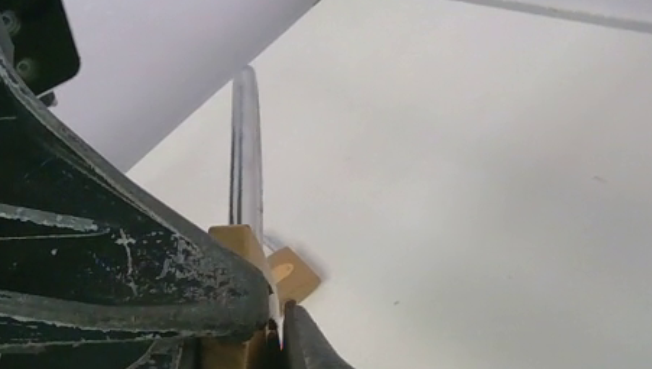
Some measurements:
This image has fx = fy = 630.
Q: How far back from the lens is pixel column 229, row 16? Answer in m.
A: Roughly 0.847 m from the viewpoint.
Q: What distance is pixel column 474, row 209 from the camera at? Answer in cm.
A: It's roughly 54.1 cm from the lens.
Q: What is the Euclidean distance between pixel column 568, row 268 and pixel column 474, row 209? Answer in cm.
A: Best guess: 9.4 cm.
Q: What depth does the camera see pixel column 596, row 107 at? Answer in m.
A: 0.584 m, roughly.
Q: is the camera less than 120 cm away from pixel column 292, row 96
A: yes
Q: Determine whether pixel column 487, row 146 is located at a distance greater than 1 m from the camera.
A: no
